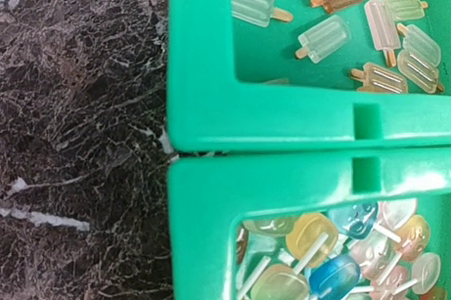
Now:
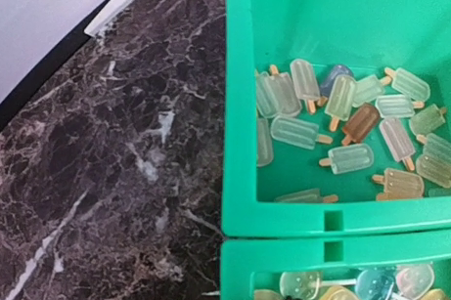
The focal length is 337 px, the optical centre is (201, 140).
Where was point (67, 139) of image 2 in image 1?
out of view
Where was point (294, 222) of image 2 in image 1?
moved
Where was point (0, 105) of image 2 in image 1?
out of view
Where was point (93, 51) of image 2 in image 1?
out of view
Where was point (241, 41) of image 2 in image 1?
out of view
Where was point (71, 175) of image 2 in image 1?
out of view
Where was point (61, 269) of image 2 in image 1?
out of view
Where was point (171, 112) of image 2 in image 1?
out of view
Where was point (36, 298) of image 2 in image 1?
out of view
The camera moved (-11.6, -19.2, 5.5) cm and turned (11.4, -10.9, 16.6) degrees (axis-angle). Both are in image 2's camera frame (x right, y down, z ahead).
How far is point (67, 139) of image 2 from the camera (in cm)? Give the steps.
Match in image 1: out of view, so can't triangulate
Estimated depth ≈ 19.8 cm
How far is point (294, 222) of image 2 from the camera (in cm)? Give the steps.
Match in image 1: it moved, so can't triangulate
Estimated depth ≈ 9.8 cm
